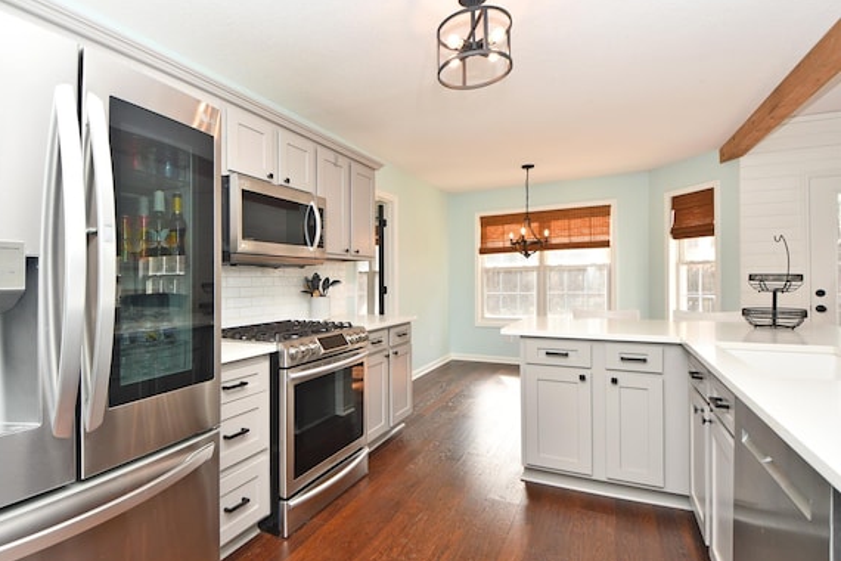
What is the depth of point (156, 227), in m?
1.299
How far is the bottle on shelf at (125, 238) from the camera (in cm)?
119.0
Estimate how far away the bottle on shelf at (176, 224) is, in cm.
136.4
